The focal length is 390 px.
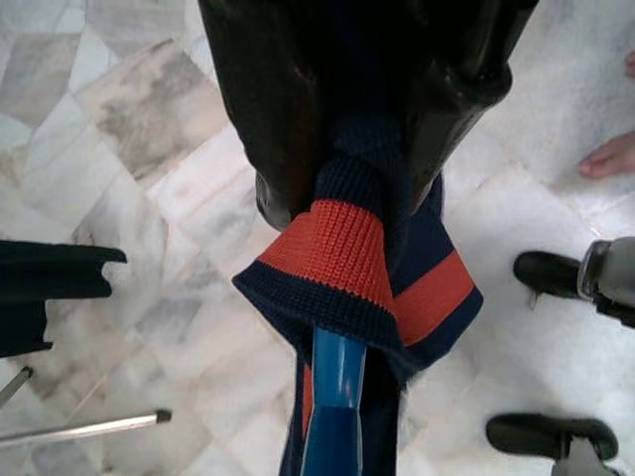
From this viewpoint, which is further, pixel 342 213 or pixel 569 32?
pixel 569 32

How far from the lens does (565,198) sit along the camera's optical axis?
0.706m

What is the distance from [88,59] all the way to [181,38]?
0.953 feet

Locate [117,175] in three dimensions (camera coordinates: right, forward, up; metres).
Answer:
(-0.509, 1.009, 0.180)

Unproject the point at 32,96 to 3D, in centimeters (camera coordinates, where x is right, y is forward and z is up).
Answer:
(-80.9, 112.0, 42.4)

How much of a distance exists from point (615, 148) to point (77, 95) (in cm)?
124.7

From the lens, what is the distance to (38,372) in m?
1.048

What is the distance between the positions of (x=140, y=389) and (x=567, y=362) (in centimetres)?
90.6

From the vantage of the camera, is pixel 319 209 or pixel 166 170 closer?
pixel 319 209

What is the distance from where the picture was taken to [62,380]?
102.2 cm

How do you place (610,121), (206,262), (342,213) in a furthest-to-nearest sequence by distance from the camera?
(206,262) > (610,121) > (342,213)

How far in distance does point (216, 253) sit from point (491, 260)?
0.578 metres

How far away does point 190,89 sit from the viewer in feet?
3.145

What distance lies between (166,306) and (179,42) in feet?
2.134

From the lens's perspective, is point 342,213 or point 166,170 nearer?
point 342,213

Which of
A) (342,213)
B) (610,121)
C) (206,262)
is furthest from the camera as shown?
(206,262)

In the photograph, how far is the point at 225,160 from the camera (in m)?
0.917

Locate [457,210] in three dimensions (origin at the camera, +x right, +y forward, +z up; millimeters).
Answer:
(267, 755, 67)

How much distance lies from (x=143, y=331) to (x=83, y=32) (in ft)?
2.707

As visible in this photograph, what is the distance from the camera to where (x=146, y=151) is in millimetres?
985

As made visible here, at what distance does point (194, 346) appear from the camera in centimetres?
91.0

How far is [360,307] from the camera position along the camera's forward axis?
0.197 feet

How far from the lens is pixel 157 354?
93.8 centimetres
